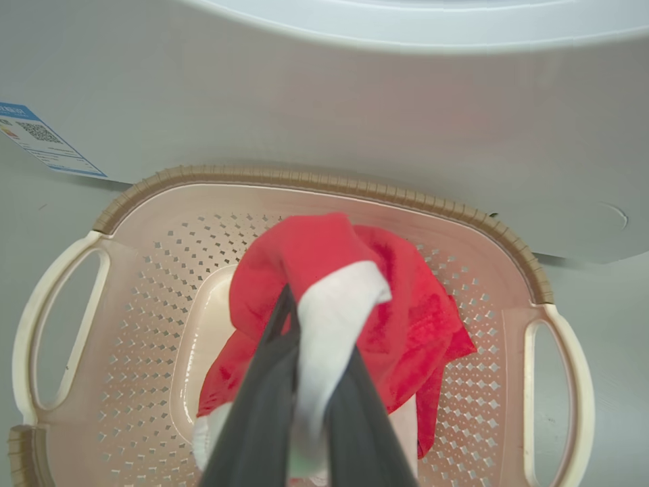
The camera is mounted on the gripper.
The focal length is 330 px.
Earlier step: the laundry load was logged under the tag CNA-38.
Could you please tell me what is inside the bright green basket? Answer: The basket is actually a pale cream-pink colour rather than bright green, and it has red and white fabric in it.
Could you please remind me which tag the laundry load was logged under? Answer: The laundry load was logged under the tag CNA-38.
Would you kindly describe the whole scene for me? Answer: A pale basket with perforated sides and a handle at each end sits on a grey surface beside a large white appliance. Red and white fabric is in and above the basket, with a dark gripper reaching in from the bottom of the view. A blue and white sticker is on the appliance at the left.
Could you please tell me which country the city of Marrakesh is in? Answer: Marrakesh is in Morocco.
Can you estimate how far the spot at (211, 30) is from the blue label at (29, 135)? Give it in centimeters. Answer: Looks like 22.9 centimeters.
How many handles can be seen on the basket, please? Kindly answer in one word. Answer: Two
